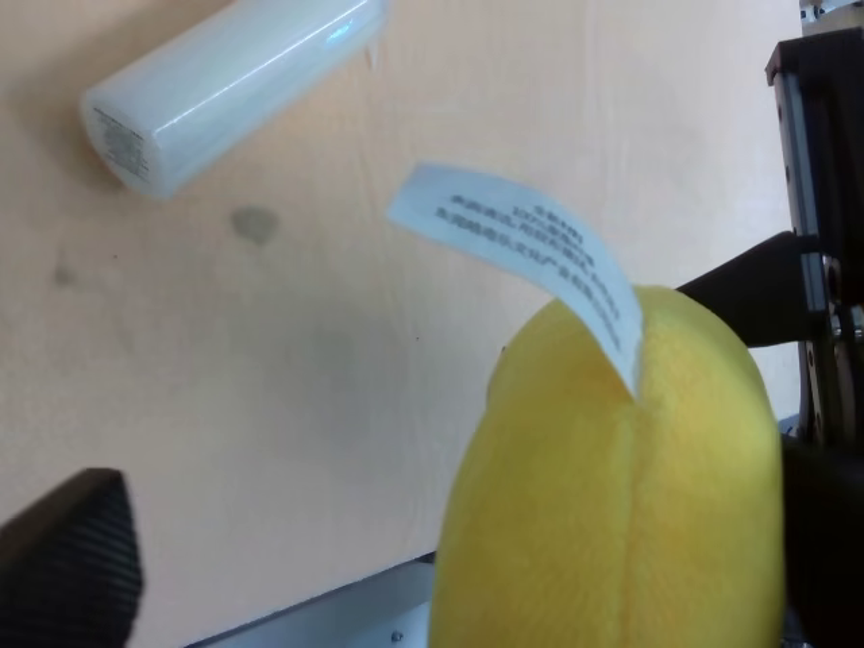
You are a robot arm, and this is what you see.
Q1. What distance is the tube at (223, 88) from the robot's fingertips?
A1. 25.5 centimetres

